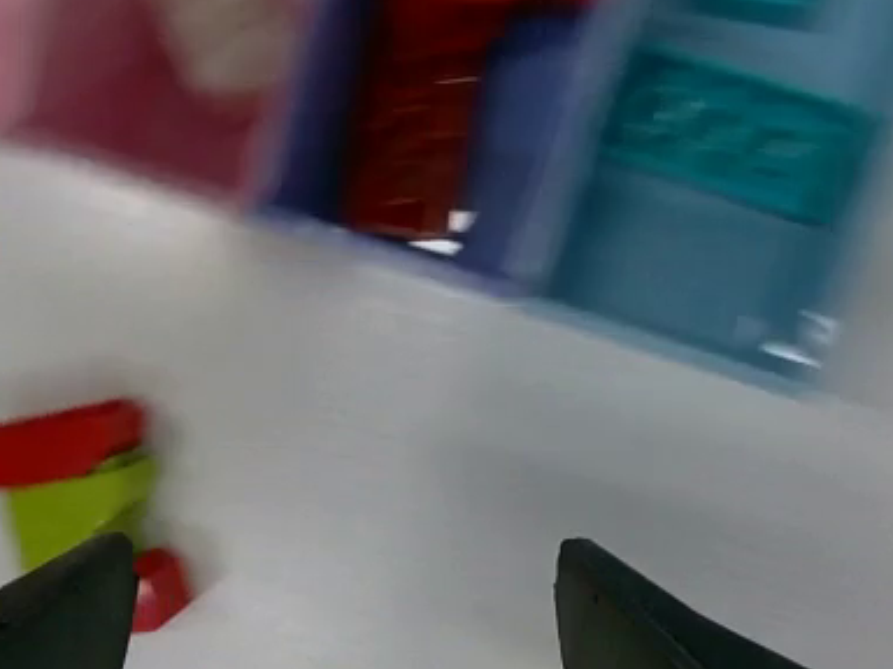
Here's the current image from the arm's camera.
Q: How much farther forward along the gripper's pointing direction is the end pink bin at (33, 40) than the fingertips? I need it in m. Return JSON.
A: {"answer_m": 0.163}
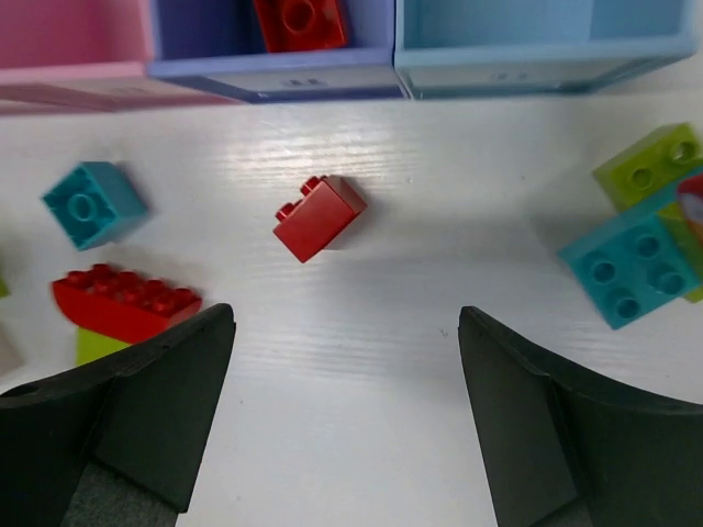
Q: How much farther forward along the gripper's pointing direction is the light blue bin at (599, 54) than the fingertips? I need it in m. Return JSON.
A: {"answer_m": 0.028}
